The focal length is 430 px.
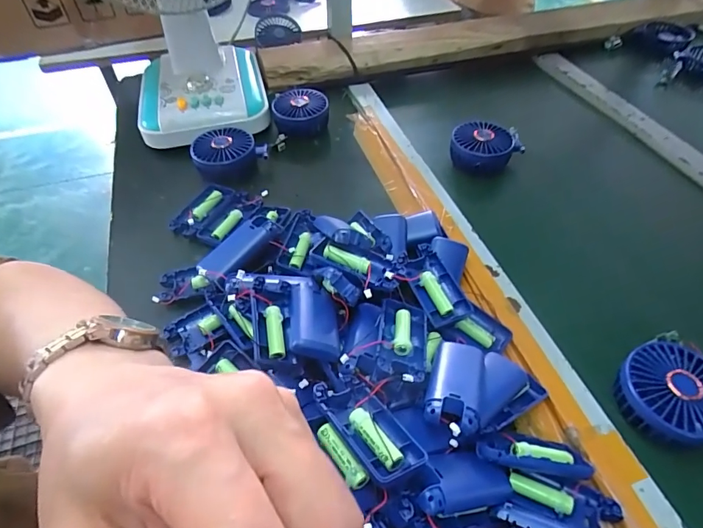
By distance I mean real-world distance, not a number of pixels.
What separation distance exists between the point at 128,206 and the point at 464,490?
0.517m

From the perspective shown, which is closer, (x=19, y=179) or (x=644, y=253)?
(x=644, y=253)

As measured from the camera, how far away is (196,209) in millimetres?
548

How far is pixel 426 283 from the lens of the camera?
17.50 inches

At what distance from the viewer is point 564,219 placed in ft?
2.767

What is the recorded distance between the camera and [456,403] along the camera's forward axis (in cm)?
33.8

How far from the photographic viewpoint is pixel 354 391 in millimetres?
354

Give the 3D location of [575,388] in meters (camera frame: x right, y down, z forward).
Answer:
(0.209, 0.116, 0.402)

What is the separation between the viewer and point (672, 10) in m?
0.854

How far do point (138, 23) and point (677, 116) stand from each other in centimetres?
97.6

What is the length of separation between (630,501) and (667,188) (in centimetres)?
62.6

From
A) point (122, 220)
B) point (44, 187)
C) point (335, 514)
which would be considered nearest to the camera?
point (335, 514)

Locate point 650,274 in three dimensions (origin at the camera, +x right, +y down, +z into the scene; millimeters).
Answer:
(580, 19, 839)

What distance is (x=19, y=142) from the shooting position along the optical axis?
65.54 inches

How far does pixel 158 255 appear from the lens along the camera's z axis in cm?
53.8

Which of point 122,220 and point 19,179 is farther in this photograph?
point 19,179

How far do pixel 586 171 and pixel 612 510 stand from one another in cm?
63.0

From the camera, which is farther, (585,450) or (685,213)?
(685,213)

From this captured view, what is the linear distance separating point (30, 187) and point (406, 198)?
5.039ft

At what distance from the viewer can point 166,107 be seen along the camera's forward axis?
2.062ft

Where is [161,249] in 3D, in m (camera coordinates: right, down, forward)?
(-0.238, -0.019, 0.541)

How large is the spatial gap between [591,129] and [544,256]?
25.6 centimetres

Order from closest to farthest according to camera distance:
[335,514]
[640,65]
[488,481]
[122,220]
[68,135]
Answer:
[335,514] → [488,481] → [122,220] → [640,65] → [68,135]
